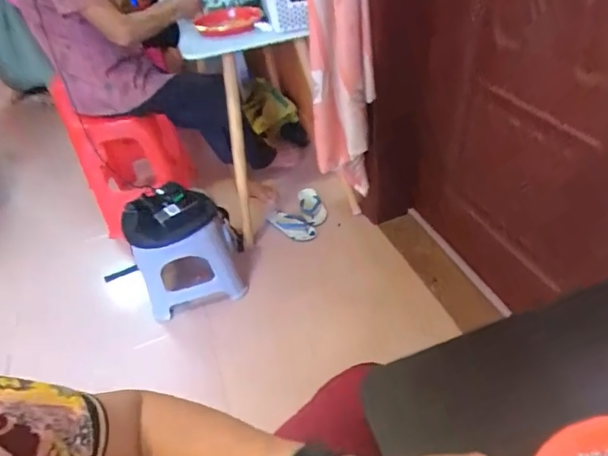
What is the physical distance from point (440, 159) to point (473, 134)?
15.7cm

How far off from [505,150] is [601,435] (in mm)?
1272

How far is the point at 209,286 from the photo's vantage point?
1354mm

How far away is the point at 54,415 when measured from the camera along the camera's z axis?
10.06 inches

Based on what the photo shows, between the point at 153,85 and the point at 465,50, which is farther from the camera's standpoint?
the point at 153,85

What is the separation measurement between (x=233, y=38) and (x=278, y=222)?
717 millimetres

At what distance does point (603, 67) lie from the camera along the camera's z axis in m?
1.08

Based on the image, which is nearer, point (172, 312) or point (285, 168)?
point (172, 312)

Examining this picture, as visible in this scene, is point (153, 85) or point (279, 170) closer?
point (153, 85)

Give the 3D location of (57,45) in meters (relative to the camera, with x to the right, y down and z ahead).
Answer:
(-0.714, -0.530, 1.239)

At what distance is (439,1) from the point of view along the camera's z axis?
42.70 inches

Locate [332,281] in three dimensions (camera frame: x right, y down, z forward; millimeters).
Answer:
(106, 194, 1502)

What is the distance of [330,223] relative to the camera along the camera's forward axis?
162.5 cm

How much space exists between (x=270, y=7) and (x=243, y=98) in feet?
3.38

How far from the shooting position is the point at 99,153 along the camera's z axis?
5.042 feet

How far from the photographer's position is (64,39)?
116.4 centimetres

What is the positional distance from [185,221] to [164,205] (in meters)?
0.09

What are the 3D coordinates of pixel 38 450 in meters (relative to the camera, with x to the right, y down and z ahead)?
(-0.139, 0.117, 0.225)

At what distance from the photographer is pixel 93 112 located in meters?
1.36

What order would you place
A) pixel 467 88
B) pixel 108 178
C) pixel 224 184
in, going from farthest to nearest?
pixel 224 184
pixel 108 178
pixel 467 88

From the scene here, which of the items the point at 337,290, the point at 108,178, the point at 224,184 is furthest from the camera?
the point at 224,184

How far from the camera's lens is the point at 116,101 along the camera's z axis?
1.34 metres

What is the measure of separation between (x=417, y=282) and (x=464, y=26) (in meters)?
0.78
